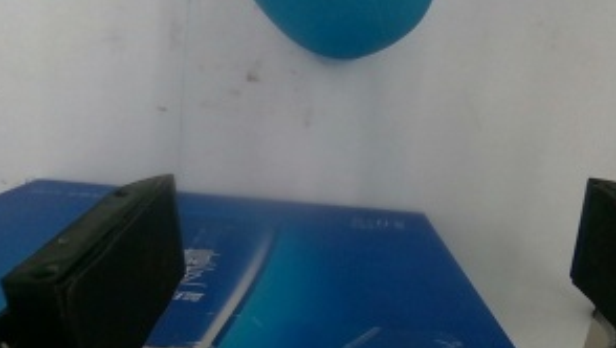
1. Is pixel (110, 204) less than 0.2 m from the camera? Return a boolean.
true
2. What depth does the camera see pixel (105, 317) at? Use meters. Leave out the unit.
0.071
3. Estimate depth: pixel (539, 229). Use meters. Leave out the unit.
0.310
